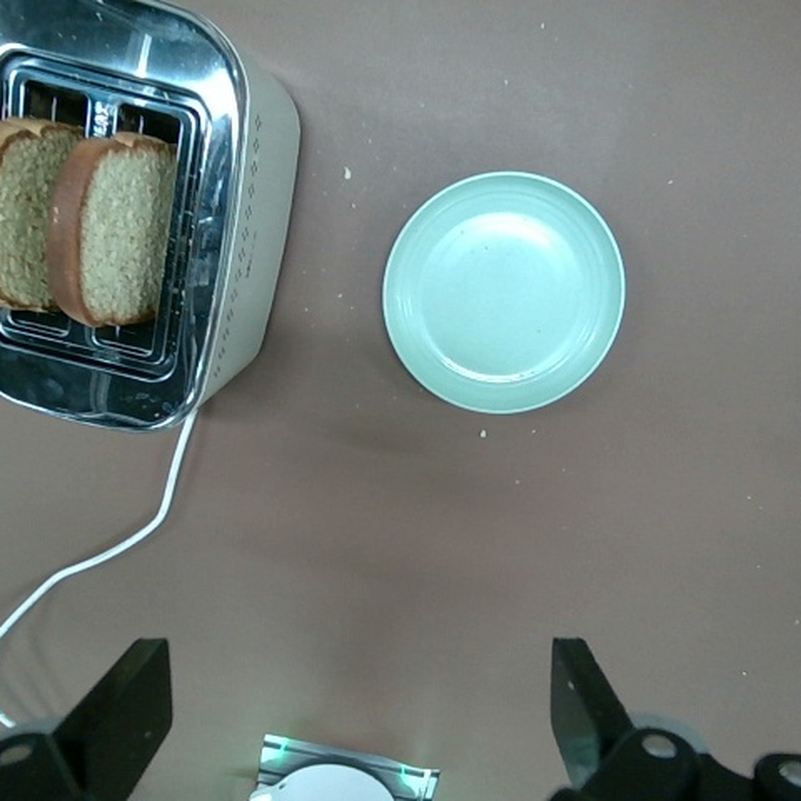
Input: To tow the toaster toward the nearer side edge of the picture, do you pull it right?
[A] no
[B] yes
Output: A
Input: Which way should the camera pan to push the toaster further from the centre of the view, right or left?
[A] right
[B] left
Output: A
